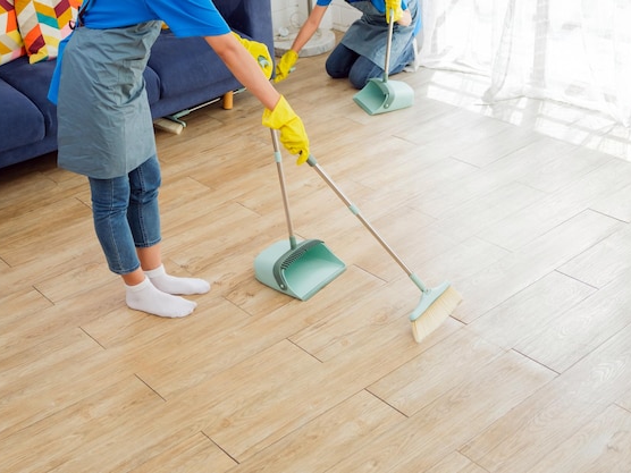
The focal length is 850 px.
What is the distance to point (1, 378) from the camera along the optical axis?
2.28 meters

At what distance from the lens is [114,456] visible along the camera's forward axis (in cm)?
198

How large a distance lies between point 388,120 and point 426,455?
6.63 feet

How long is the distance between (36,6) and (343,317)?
2054mm

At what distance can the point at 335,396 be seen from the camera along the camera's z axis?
211 centimetres

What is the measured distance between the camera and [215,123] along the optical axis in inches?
149

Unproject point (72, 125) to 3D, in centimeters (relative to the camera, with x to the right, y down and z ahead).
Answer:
(-61, -28, 215)

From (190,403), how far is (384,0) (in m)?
2.32

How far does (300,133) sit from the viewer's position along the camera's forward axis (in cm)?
213

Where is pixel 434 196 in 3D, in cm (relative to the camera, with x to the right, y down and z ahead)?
(42, -14, 300)

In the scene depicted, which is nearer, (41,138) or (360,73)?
(41,138)

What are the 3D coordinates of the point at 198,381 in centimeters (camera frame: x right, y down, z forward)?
(-30, 38, 220)

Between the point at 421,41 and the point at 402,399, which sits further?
the point at 421,41

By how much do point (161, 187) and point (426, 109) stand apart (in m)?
1.24

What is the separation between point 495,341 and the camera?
7.37 ft

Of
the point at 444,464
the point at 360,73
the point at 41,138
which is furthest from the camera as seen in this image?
the point at 360,73

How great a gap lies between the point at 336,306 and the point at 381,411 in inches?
18.7

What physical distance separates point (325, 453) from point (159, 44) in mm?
2214

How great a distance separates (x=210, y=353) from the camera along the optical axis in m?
2.31

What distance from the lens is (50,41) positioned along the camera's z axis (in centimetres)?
355

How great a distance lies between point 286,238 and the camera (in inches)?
111

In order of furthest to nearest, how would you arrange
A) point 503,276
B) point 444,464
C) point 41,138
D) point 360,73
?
point 360,73 > point 41,138 > point 503,276 > point 444,464
